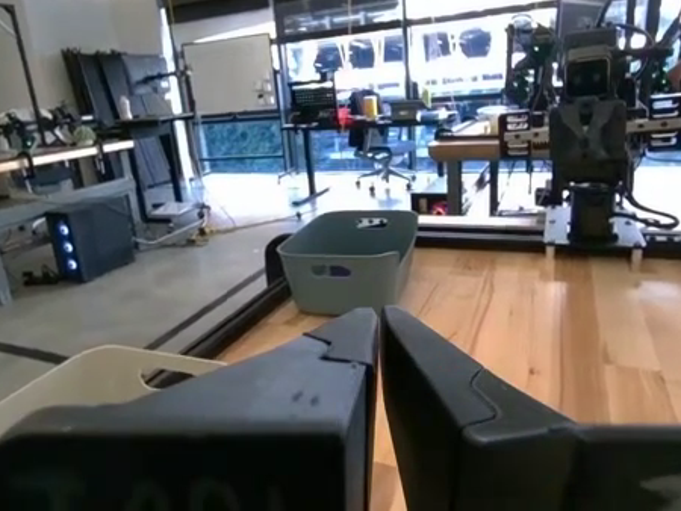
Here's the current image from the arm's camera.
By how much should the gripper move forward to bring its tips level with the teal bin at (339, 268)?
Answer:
approximately 15.5 in
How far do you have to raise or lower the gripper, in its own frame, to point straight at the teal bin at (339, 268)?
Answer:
down by 5.9 in
